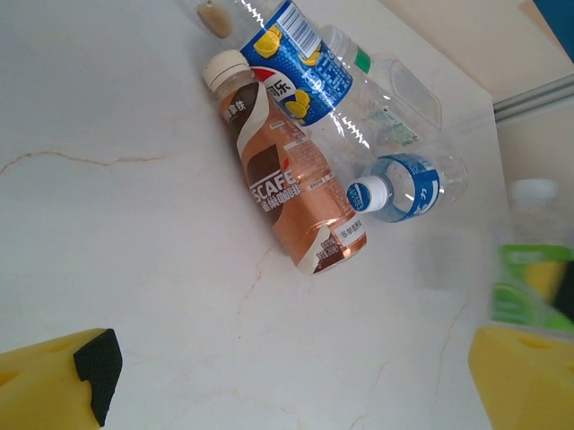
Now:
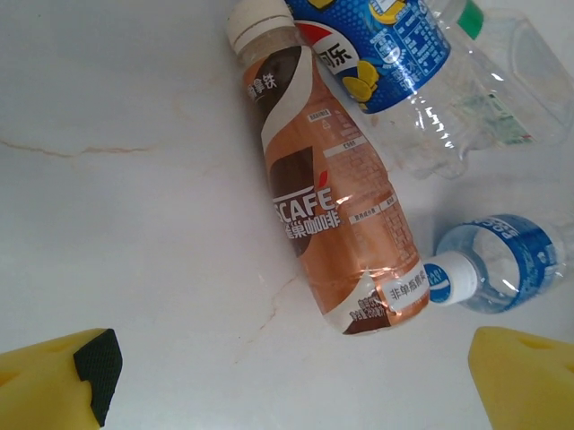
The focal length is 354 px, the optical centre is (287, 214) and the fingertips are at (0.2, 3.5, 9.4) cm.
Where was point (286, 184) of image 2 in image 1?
[261, 172]
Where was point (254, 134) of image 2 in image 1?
[230, 146]
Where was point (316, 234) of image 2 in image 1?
[286, 202]
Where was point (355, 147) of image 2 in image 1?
[303, 142]
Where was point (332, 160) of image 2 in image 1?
[290, 151]
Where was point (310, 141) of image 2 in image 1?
[274, 140]
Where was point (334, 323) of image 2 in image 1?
[305, 268]
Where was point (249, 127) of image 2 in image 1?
[226, 141]
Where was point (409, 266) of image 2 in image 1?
[350, 216]
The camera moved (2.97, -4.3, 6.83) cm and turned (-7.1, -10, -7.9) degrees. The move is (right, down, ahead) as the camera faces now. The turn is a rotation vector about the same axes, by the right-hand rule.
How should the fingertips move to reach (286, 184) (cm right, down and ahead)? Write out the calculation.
Match in image 1: (261, 172)
Lens distortion: small
Without the rotation = (261, 172) rotated by (7.1, 10, 7.9) degrees = (332, 127)
Disparity in y = 127 - 184 = -57 px
Pixels from centre = 127 - 214 = -87 px
Depth = (focal length · move down - pixels from centre · move ahead) / disparity = (354 · (-4.3) - (-87) · 6.83) / (-57) = (-1522.2 - (-594.21)) / (-57) = -927.99 / (-57) = 16.3 cm
Right of the camera = (x - centre x) · depth / focal length = (286 - 287) · 16.3 / 354 = 0.0 cm
Down from the camera = (y - centre y) · depth / focal length = (184 - 214) · 16.3 / 354 = -1.4 cm
From the fingertips = (right, down, depth) - fingertips = (0.0, -1.4, 16.3) - (0.2, 3.5, 9.4) = (-0.2, -4.9, 6.9) cm
Would closing now pinch that exact spot? no
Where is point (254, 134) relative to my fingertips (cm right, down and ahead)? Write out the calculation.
Match in image 1: (230, 146)
Lens distortion: small
Without the rotation = (230, 146) rotated by (7.1, 10, 7.9) degrees = (304, 97)
Disparity in x = 304 - 254 = 50 px
Pixels from centre = 304 - 287 = 17 px
Depth = (focal length · move right - pixels from centre · move ahead) / disparity = (354 · 2.97 - 17 · 6.83) / 50 = (1051.38 - 116.11) / 50 = 935.27 / 50 = 18.7 cm
Right of the camera = (x - centre x) · depth / focal length = (254 - 287) · 18.7 / 354 = -1.7 cm
Down from the camera = (y - centre y) · depth / focal length = (134 - 214) · 18.7 / 354 = -4.2 cm
From the fingertips = (right, down, depth) - fingertips = (-1.7, -4.2, 18.7) - (0.2, 3.5, 9.4) = (-1.9, -7.7, 9.3) cm
Would closing now pinch that exact spot? no
